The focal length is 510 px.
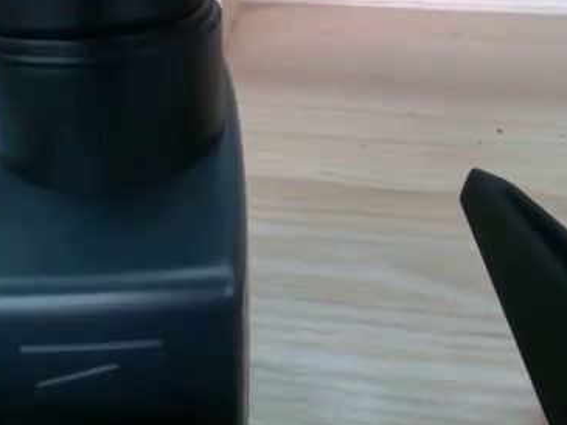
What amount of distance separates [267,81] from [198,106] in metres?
0.25

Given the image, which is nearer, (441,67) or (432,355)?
(432,355)

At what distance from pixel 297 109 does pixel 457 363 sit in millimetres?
162

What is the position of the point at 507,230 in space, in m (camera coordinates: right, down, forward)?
(0.044, 0.003, 0.106)

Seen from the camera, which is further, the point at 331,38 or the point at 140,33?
the point at 331,38

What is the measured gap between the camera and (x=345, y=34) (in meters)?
0.35

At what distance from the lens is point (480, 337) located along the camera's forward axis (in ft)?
0.57

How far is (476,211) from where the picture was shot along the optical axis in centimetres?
11.8

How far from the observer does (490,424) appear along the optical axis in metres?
0.15

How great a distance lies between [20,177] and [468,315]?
0.523 ft

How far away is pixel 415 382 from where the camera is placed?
159 millimetres

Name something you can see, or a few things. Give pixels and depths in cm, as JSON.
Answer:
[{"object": "bottle", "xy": [101, 244], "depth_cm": 5.1}]

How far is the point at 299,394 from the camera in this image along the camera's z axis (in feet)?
0.50

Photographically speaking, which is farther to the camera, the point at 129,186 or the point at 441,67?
the point at 441,67

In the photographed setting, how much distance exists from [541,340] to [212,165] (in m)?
0.07

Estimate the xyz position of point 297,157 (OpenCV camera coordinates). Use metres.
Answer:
(0.006, -0.027, 0.245)

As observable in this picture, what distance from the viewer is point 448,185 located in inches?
9.34

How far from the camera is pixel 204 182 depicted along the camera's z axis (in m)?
0.06
